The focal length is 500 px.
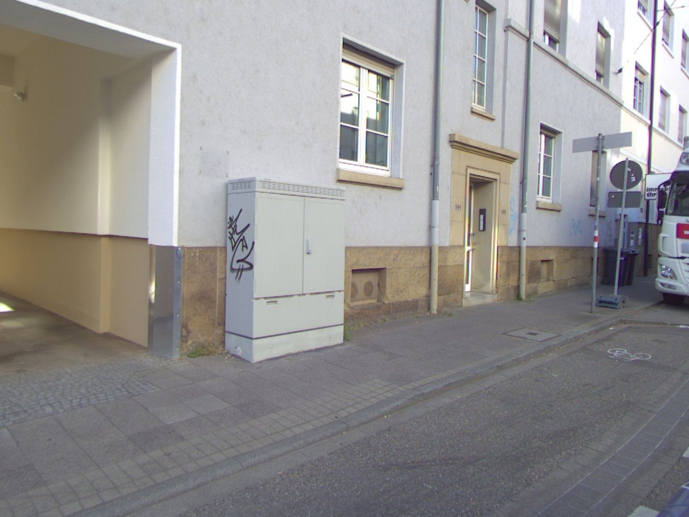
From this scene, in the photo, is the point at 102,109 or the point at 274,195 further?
the point at 102,109

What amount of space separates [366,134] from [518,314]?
13.0ft

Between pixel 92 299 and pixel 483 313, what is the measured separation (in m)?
6.01

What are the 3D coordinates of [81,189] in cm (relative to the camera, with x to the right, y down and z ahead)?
(-348, -88, 629)

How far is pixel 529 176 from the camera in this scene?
11.1m

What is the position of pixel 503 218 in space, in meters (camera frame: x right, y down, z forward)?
(3.20, -0.79, 10.49)

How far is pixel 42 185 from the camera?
291 inches

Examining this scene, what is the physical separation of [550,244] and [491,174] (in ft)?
11.0

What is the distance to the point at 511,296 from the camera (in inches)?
429

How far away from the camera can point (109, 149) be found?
19.5 ft

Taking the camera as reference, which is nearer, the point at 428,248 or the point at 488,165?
the point at 428,248

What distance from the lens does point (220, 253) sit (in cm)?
533

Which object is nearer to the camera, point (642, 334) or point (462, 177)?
point (642, 334)

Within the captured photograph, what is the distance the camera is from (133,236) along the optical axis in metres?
5.73

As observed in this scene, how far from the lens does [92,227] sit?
19.8ft

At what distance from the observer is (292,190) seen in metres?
5.39

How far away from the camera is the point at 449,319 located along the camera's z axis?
787cm

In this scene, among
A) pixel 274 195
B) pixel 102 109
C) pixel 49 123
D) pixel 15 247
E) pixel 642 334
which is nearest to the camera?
pixel 274 195

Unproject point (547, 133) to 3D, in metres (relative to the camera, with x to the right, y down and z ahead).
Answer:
(4.95, -2.95, 12.69)

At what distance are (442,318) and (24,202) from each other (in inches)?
282

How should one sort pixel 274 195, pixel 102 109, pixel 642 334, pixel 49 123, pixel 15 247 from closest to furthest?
pixel 274 195, pixel 102 109, pixel 49 123, pixel 642 334, pixel 15 247

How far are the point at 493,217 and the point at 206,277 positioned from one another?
6846 millimetres

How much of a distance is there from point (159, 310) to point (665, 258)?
1108cm
